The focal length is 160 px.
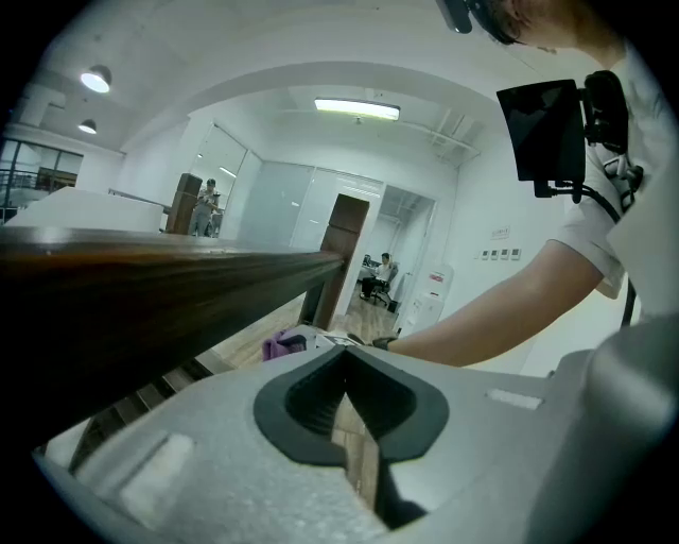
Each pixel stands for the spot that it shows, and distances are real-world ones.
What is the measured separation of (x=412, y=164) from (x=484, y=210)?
146.4cm

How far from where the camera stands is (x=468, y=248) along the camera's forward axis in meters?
1.600

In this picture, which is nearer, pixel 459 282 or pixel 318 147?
pixel 459 282

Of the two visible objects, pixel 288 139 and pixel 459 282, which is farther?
pixel 288 139

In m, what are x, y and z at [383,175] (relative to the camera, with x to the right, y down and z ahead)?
(0.688, -1.499, 2.378)

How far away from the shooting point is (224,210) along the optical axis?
2384mm

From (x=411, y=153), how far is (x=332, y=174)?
140.0 cm

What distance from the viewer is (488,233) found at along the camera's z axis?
1280 mm

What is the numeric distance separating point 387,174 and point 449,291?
78.77 inches

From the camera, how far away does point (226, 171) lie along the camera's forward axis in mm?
2158

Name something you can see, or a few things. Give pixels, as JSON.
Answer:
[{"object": "handrail", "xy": [127, 298]}]

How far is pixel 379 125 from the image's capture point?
7.473 ft

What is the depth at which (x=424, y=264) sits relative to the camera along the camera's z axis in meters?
2.357

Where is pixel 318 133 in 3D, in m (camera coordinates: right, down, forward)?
(-0.419, -2.484, 2.452)

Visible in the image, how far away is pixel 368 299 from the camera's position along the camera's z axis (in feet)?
13.423

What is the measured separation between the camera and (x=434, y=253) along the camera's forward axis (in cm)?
231.2

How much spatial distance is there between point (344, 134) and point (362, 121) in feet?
2.575

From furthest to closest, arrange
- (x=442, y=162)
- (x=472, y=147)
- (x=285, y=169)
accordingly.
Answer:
(x=285, y=169) → (x=442, y=162) → (x=472, y=147)
